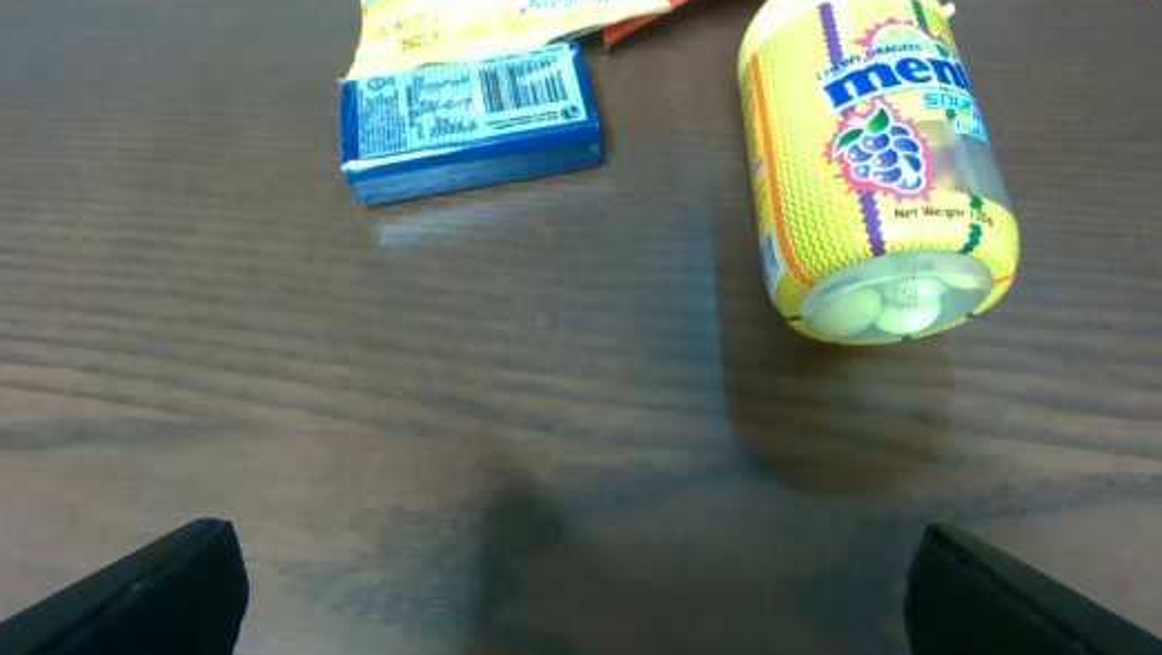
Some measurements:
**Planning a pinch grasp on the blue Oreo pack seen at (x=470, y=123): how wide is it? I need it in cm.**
4 centimetres.

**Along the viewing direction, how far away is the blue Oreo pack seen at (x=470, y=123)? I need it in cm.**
21 centimetres.

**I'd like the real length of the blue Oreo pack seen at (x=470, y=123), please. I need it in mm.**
76 millimetres.

